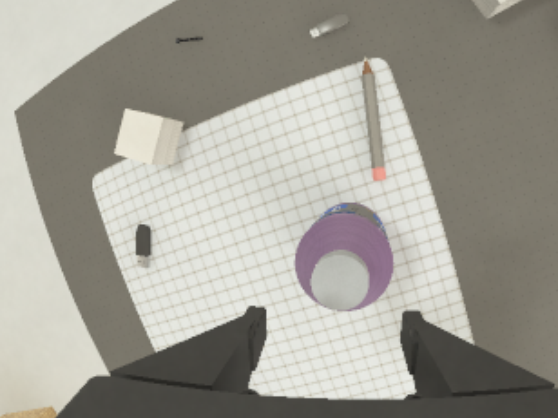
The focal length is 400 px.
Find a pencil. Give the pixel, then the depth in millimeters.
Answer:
(374, 123), 308 millimeters

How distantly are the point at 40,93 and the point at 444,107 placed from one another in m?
0.412

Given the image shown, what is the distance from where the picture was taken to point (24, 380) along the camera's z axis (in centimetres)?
145.3

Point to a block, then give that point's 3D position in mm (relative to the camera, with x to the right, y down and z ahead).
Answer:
(147, 138), at (-109, -58, 318)

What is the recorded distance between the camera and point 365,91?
12.14 inches

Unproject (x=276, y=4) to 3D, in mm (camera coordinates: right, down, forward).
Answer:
(-7, -179, 324)

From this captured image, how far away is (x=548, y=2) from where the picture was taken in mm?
271

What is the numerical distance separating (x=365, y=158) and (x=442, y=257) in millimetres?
106

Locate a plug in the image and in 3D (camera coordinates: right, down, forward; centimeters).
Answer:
(328, 26), at (3.8, -15.3, 31.1)

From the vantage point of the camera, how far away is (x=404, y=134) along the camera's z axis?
1.027 feet

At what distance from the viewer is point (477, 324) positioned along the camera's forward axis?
0.315 m

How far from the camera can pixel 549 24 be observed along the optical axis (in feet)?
0.897

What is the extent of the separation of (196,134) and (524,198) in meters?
0.290

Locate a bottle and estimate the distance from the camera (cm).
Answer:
(343, 268), 20.1 cm

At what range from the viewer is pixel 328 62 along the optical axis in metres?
0.320

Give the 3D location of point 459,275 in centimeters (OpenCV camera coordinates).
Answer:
(15.2, 5.6, 31.5)

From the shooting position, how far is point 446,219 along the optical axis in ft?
1.026
